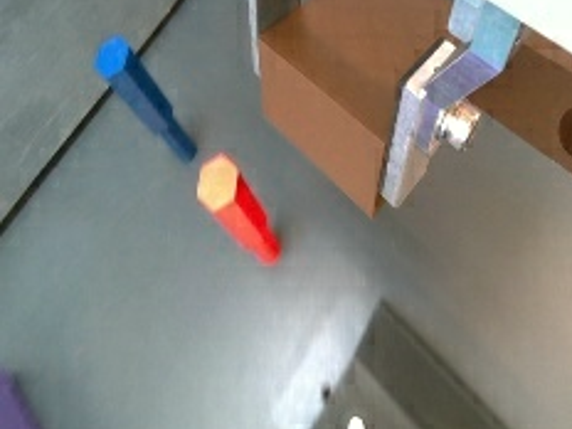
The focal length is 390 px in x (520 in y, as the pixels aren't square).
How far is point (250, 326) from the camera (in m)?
0.27
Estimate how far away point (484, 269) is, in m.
0.26
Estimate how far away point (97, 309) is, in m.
0.29
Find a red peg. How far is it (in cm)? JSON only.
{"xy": [223, 191], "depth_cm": 18.9}
